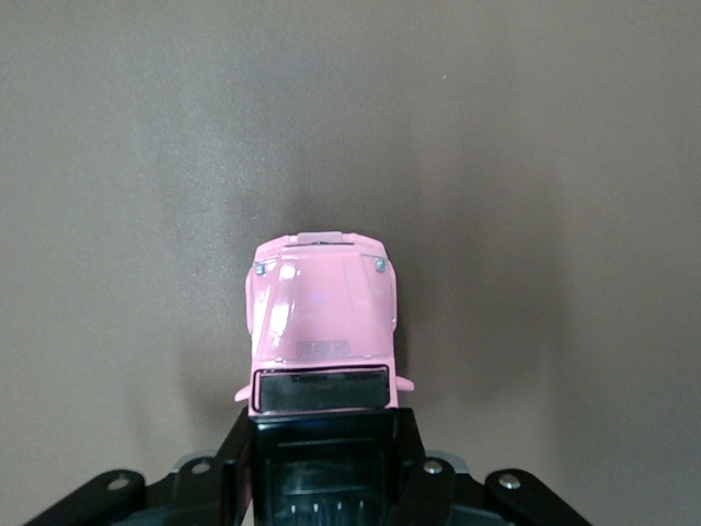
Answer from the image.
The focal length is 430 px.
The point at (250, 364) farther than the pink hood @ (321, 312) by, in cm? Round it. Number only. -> 3
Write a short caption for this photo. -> Toy car at a robot gripper
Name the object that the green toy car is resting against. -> The toy car is pink rather than green, and it is between the black gripper fingers.
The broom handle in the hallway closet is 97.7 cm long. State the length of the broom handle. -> 97.7 cm
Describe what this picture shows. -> A pink toy car with a dark windshield and black roof sits between black gripper fingers above a plain grey surface.
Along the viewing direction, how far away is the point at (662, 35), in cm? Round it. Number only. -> 16
